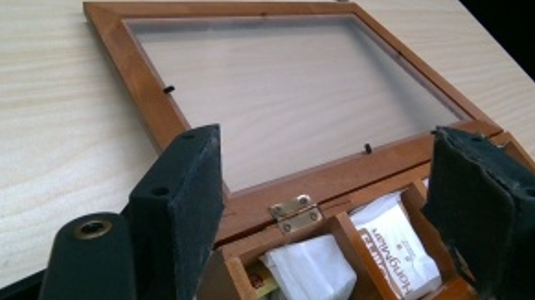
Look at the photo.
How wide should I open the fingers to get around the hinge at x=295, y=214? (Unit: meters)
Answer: About 0.014 m
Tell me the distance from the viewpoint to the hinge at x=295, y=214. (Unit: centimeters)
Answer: About 18.9 cm
